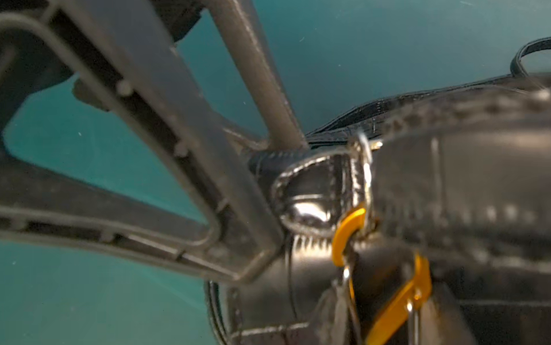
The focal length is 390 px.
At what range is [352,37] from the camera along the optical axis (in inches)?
14.37

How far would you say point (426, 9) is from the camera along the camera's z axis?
378 mm

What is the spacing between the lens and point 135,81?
9.1 cm

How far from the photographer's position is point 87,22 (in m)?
0.084

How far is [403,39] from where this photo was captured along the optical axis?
35.3cm

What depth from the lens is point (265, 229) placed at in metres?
0.109

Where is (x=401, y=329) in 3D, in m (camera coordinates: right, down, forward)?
(0.030, 0.034, 0.092)

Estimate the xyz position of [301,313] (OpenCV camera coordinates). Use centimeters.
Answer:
(0.9, 3.4, 11.2)

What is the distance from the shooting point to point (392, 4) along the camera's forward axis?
0.392 m

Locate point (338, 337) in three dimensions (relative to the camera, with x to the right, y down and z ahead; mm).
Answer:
(14, 32, 87)

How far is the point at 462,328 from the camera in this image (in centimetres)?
7.3

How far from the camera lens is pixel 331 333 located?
0.087 meters
